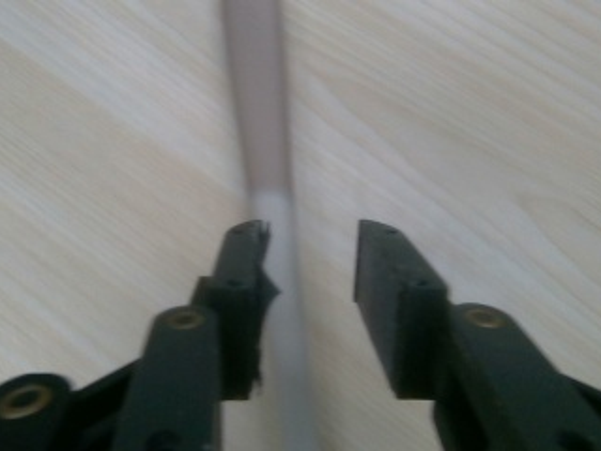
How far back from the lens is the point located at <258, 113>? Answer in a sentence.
The point located at <258, 113> appears at a camera distance of 17.5 cm.
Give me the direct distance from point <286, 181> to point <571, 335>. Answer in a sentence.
The distance separating point <286, 181> and point <571, 335> is roughly 12.8 cm.
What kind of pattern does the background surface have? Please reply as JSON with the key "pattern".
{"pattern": "wood grain"}
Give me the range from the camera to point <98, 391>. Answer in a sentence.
Point <98, 391> sits 6.1 cm from the camera.
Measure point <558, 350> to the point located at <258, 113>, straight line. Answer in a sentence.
A straight line from point <558, 350> to the point located at <258, 113> would be 15.4 cm long.
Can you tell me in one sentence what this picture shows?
A dark two-fingered gripper is held open over a pale wood-grain surface, with a long, thin, blurry greyish object running between and beneath its fingers.
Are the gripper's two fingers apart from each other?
Yes, there is a gap between the two fingers.
